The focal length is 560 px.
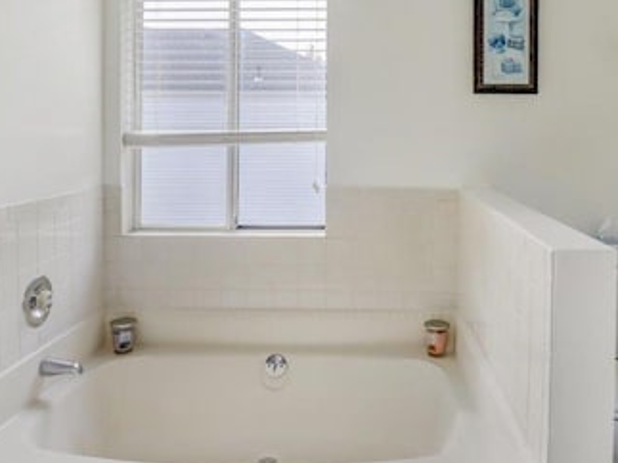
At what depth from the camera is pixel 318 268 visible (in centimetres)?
250

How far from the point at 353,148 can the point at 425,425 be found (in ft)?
3.81

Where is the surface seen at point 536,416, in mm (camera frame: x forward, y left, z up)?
(1308, -532, -422)

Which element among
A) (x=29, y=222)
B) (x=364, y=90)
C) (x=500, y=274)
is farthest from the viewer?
(x=364, y=90)

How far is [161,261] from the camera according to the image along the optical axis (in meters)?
2.57

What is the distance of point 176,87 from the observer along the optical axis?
2.55 m

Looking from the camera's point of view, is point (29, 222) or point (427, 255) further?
point (427, 255)

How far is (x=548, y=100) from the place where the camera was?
7.54 feet

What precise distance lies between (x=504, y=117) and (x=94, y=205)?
5.94 feet

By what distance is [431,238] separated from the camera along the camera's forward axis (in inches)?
95.2

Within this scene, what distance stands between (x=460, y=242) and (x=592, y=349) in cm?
121

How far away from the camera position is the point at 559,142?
232cm

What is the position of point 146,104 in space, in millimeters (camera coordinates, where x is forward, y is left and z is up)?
(2568, 737, 592)

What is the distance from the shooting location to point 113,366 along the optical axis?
2.40 meters

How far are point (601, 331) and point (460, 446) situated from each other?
2.35 feet

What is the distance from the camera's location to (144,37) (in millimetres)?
2532

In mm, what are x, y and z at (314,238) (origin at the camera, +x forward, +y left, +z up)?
(2488, -33, -20)

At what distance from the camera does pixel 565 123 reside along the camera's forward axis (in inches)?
90.7

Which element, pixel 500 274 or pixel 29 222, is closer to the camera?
pixel 500 274

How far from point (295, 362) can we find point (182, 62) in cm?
142

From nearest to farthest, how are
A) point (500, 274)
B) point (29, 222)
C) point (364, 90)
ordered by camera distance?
point (500, 274), point (29, 222), point (364, 90)

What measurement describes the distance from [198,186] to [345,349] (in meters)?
0.99

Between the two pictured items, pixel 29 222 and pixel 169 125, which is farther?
pixel 169 125
